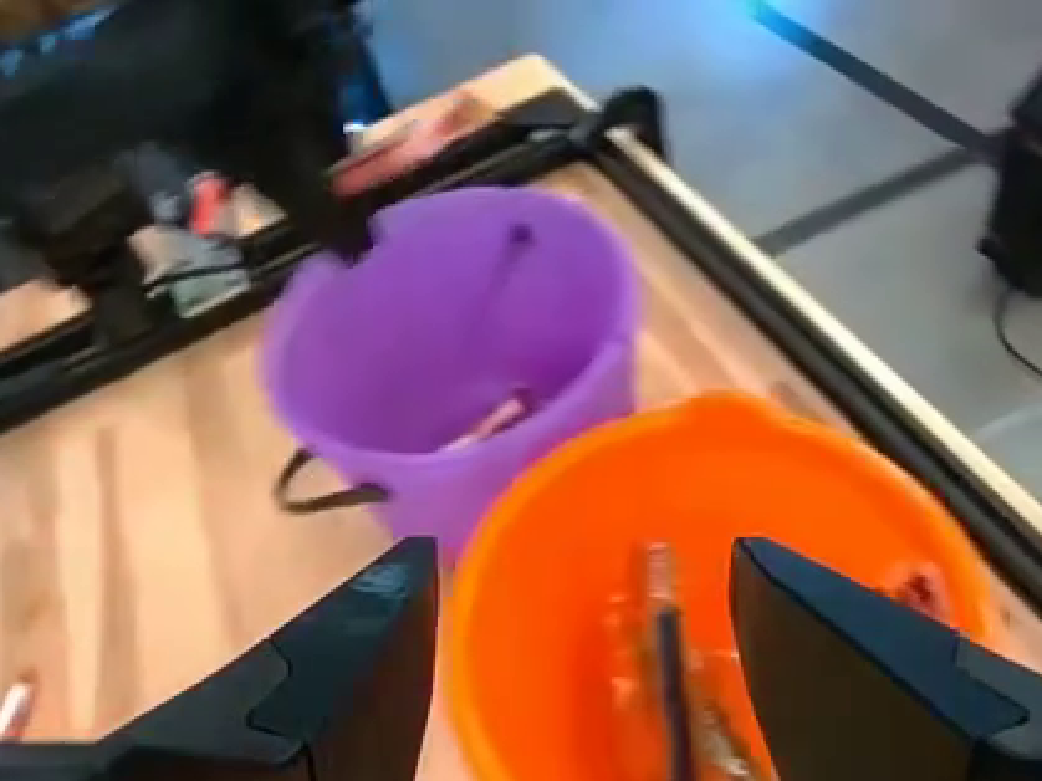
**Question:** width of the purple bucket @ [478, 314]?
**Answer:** 16.9 cm

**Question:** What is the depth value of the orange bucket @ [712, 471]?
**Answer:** 30.9 cm

